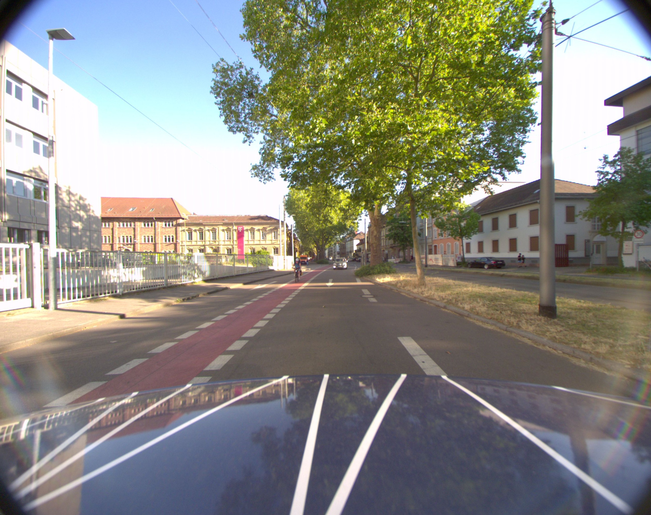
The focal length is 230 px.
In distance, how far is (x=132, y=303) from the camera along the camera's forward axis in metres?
8.98

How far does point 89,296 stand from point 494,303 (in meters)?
15.8

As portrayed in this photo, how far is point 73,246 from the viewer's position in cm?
2679

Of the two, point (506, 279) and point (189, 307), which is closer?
point (189, 307)

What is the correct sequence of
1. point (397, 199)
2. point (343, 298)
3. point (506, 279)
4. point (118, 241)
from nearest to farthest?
1. point (397, 199)
2. point (343, 298)
3. point (506, 279)
4. point (118, 241)

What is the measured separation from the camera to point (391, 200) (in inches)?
351

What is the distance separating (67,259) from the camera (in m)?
7.80

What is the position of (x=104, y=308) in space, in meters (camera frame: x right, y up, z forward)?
(-7.83, -1.70, 8.05)

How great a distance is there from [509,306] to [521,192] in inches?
1416

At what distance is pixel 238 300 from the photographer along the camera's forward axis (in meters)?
9.78

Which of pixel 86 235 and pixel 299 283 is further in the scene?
pixel 86 235

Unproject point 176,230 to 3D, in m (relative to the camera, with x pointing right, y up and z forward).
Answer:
(-35.13, 6.96, 53.40)

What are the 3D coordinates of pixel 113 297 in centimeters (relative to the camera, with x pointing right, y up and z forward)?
(-871, -152, 935)

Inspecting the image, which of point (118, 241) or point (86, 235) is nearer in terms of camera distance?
point (86, 235)

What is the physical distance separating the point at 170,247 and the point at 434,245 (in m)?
59.7

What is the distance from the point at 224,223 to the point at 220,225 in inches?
36.4

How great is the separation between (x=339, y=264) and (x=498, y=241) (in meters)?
23.3

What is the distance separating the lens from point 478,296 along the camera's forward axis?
7717 mm

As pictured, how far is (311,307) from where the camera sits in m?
7.67

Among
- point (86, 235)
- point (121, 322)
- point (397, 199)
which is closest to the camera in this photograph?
point (121, 322)

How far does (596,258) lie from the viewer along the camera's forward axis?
2676 cm

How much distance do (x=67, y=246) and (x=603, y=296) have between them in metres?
44.1

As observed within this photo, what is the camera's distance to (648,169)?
15897 mm
